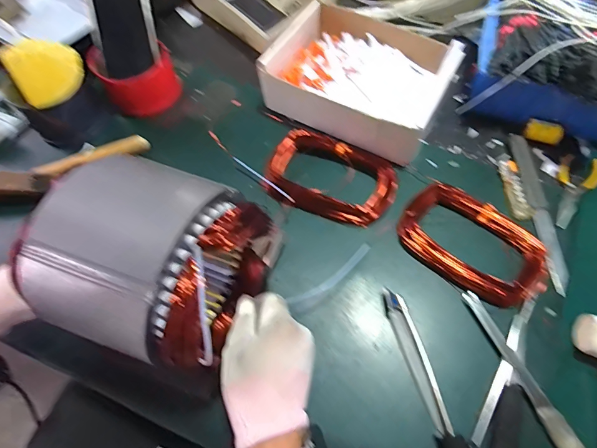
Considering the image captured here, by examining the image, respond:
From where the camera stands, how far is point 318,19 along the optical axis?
577mm

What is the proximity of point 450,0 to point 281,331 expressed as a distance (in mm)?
601

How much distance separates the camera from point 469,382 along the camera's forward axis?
1.273 ft

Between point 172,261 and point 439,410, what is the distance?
0.310 m

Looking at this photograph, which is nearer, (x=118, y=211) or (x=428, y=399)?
(x=118, y=211)

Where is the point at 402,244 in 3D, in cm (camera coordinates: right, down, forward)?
(13.3, 2.6, 45.4)

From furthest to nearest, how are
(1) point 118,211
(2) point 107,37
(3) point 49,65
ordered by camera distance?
(2) point 107,37
(3) point 49,65
(1) point 118,211

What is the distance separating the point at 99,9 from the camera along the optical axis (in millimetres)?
556

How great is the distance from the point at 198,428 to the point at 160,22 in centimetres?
66.6

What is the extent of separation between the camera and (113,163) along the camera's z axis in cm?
29.7

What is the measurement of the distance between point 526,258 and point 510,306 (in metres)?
0.065

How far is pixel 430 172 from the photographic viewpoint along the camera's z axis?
1.669ft

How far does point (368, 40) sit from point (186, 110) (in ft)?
1.016

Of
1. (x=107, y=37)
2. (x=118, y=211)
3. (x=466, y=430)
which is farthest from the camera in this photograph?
(x=107, y=37)

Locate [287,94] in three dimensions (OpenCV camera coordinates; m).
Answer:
(-0.013, -0.185, 0.526)

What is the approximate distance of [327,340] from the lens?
42.1 cm

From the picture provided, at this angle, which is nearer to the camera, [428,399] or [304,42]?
[428,399]

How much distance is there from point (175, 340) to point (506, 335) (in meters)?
0.353

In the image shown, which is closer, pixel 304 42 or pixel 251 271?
pixel 251 271

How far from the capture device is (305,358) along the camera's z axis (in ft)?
1.051

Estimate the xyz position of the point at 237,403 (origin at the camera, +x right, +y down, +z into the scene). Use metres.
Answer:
(-0.047, 0.142, 0.295)

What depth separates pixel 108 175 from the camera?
296mm

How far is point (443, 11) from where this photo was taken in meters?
0.600
